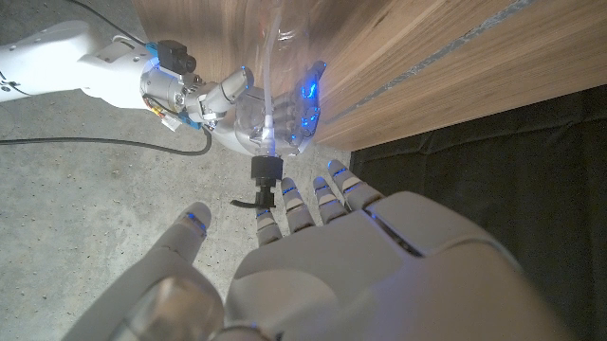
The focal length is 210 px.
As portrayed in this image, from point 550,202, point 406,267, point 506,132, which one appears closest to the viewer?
point 406,267

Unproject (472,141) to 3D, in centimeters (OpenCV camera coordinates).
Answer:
(42.4, -7.6, 51.8)

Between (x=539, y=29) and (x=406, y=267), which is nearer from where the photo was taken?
(x=406, y=267)

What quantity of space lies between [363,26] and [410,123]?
0.309 metres

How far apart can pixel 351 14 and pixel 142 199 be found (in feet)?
2.856

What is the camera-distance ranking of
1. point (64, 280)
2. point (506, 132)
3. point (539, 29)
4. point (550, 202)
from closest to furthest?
1. point (539, 29)
2. point (550, 202)
3. point (506, 132)
4. point (64, 280)

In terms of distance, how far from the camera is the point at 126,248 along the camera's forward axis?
0.754 meters

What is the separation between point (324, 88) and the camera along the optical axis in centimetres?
45.5

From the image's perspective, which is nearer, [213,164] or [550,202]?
[550,202]

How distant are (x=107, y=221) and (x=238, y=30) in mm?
797

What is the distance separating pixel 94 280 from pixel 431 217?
1032mm

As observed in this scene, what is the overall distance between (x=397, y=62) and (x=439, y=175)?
0.366m

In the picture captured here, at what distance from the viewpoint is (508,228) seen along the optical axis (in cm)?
42.7

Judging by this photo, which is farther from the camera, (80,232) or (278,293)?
(80,232)

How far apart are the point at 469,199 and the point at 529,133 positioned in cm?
16.3

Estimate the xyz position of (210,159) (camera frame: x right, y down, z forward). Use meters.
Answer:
(-0.363, -0.059, 0.869)

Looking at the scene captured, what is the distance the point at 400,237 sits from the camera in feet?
0.221

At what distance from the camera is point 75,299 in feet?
2.301

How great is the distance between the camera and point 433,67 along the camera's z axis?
0.345 m

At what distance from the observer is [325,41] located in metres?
0.334

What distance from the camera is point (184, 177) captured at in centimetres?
83.5

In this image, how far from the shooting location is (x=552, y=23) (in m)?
0.249

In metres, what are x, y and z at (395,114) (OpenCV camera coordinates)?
(0.229, -0.133, 0.500)
